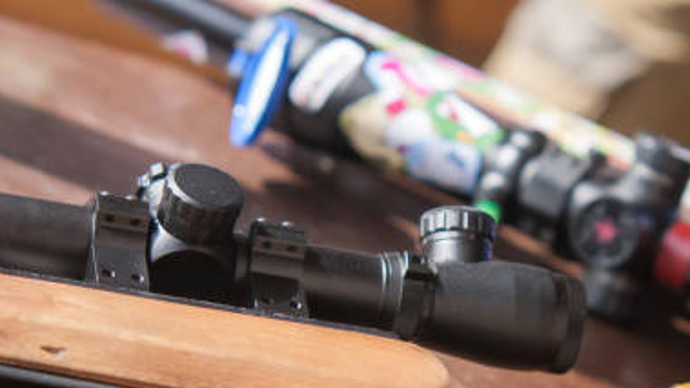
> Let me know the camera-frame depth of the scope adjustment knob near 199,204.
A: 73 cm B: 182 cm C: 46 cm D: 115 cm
A
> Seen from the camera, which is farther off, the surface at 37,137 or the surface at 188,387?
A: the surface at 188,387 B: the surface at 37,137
B
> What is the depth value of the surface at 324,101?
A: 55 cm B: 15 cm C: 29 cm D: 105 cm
D
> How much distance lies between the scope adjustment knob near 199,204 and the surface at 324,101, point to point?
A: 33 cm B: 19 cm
A
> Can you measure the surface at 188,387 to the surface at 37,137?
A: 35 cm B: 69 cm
A
